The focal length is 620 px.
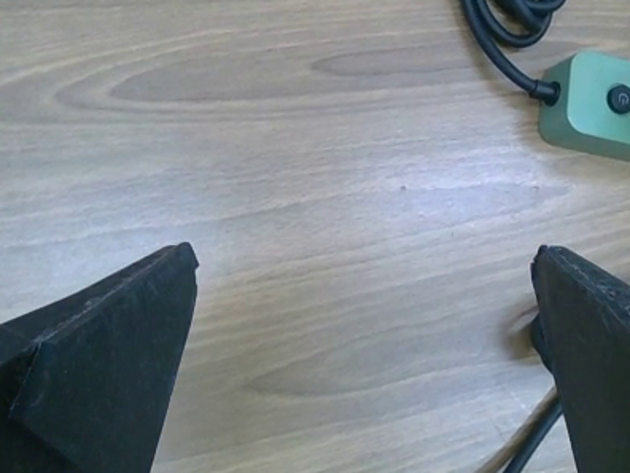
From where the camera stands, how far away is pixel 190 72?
300 mm

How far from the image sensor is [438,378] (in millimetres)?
308

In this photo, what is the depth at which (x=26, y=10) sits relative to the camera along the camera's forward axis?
0.291 m

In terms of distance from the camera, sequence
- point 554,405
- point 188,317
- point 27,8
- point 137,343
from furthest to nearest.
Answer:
point 554,405
point 27,8
point 188,317
point 137,343

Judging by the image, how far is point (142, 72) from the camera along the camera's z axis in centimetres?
29.7

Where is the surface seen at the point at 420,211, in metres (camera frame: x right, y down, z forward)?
(0.054, -0.013, 0.312)

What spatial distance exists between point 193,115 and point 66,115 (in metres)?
0.055

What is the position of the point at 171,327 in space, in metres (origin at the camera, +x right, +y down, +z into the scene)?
(-0.031, 0.019, 0.142)

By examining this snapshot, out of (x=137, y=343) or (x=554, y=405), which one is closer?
(x=137, y=343)

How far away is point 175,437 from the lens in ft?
0.953

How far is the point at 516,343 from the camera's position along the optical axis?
1.034ft

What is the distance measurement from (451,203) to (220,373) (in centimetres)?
13.8

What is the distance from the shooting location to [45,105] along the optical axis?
29.0 cm

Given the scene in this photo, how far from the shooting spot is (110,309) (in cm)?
11.2

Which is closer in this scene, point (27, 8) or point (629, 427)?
point (629, 427)

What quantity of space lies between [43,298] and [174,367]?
0.164 m

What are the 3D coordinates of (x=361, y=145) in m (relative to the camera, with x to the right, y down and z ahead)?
(0.024, -0.046, 0.310)

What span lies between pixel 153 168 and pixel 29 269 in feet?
0.222

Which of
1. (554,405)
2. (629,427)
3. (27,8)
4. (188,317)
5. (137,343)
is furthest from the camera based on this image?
(554,405)

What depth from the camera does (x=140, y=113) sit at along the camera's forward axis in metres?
0.296

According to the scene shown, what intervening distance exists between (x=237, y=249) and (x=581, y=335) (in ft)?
0.667

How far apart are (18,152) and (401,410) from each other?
0.211 meters

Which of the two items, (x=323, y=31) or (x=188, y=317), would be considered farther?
(x=323, y=31)
